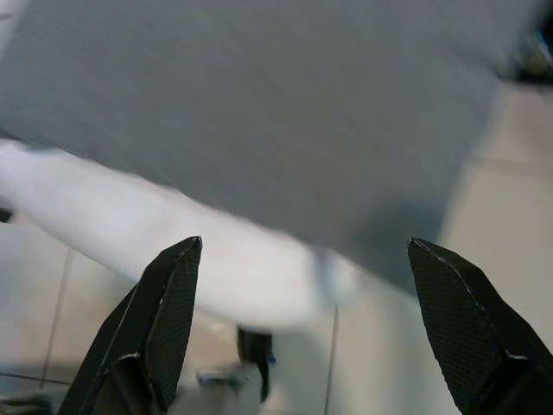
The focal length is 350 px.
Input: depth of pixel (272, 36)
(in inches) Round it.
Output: 11 in.
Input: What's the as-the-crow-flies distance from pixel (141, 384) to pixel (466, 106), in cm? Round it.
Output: 29 cm.
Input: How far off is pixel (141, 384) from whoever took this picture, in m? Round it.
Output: 0.07 m.
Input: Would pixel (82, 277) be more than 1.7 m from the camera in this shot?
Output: No.
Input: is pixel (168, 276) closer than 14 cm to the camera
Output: Yes.
